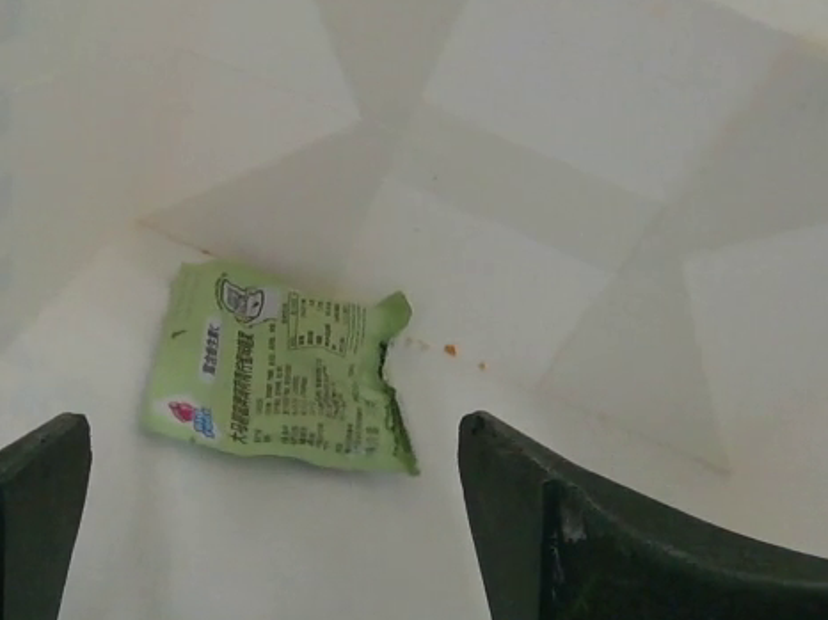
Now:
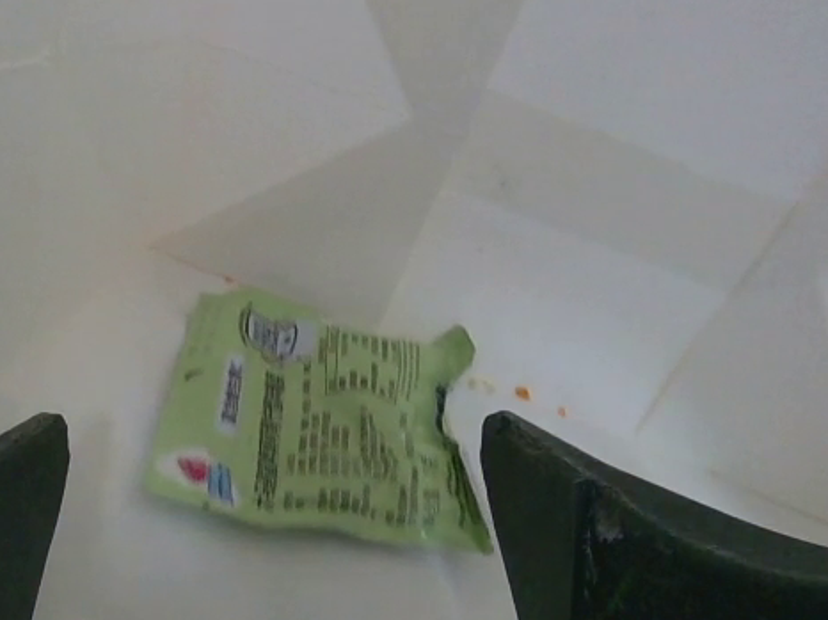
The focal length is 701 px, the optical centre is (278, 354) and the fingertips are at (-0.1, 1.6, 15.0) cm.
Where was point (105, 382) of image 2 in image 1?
[107, 339]
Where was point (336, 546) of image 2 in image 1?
[296, 471]
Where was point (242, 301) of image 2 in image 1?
[217, 271]
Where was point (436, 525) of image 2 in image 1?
[376, 454]
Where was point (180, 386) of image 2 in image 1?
[168, 343]
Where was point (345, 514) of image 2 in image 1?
[303, 445]
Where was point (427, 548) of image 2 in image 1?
[368, 472]
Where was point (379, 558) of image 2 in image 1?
[330, 480]
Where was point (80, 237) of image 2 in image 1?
[81, 213]
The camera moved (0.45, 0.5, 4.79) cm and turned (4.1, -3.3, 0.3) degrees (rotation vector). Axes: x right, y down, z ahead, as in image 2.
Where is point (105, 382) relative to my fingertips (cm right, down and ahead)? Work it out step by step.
Same point in image 1: (107, 339)
Lens distortion: small
Without the rotation = (107, 339) rotated by (-4.1, 3.3, -0.3) degrees = (149, 390)
Shift in x = 149 - 105 = 44 px
Pixels from centre = 149 - 278 = -129 px
Depth = (focal length * move right - pixels from centre * move ahead) / shift = (701 * 0.45 - (-129) * 4.79) / 44 = (315.45 - (-617.91)) / 44 = 933.36 / 44 = 21.2 cm
Right of the camera = (x - centre x) * depth / focal length = (105 - 278) * 21.2 / 701 = -5.2 cm
Down from the camera = (y - centre y) * depth / focal length = (382 - 354) * 21.2 / 701 = 0.8 cm
From the fingertips = (right, down, depth) - fingertips = (-5.2, 0.8, 21.2) - (-0.1, 1.6, 15.0) = (-5.1, -0.8, 6.2) cm
Would closing now pinch that exact spot? no
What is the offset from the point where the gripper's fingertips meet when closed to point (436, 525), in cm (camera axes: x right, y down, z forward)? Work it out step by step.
Same point in image 1: (376, 454)
Lens distortion: small
Without the rotation = (376, 454) rotated by (-4.1, 3.3, -0.3) degrees = (420, 506)
Shift in y = 506 - 525 = -19 px
Pixels from centre = 506 - 354 = 152 px
Depth = (focal length * move down - pixels from centre * move ahead) / shift = (701 * 0.5 - 152 * 4.79) / (-19) = (350.5 - 728.08) / (-19) = -377.58 / (-19) = 19.9 cm
Right of the camera = (x - centre x) * depth / focal length = (436 - 278) * 19.9 / 701 = 4.5 cm
Down from the camera = (y - centre y) * depth / focal length = (525 - 354) * 19.9 / 701 = 4.9 cm
From the fingertips = (right, down, depth) - fingertips = (4.5, 4.9, 19.9) - (-0.1, 1.6, 15.0) = (4.6, 3.3, 4.9) cm
Would closing now pinch that exact spot? no
